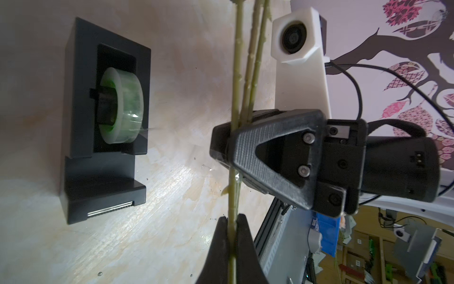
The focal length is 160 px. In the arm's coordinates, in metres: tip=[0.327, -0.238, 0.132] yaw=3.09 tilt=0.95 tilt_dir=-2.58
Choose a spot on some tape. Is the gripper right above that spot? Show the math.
Tape: at (117, 79)
Spot straight below the gripper: (145, 187)
Gap right in the picture ≈ -0.042 m
Gap up in the picture ≈ 0.086 m
Picture right, in the arm's axes = (cos(yaw), sin(yaw)) = (cos(3.09), sin(3.09)) = (-0.999, 0.052)
Picture up, in the arm's axes = (-sin(yaw), cos(yaw)) = (-0.052, -0.999)
Move = gap right × picture right + gap up × picture up = -0.042 × (-0.999, 0.052) + 0.086 × (-0.052, -0.999) = (0.037, -0.088) m
Goal = tip + move = (0.327, -0.238) + (0.037, -0.088) = (0.364, -0.326) m
Distance to move = √(0.037² + (-0.088)²) = 0.095 m
Lined up (within 0.02 m)? 0.095 ≥ 0.02, so no
